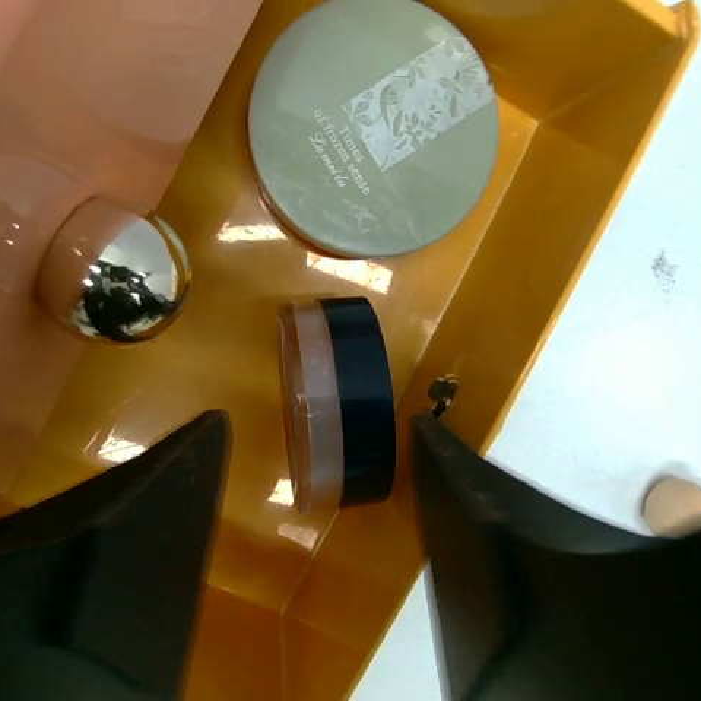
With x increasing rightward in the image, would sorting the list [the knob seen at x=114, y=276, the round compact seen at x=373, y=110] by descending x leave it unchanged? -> no
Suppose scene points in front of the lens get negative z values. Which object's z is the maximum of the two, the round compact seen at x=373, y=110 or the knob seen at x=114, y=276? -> the knob
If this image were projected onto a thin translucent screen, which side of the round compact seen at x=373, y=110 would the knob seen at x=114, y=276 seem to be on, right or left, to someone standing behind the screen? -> right
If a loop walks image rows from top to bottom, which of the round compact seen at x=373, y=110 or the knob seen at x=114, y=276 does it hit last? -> the knob
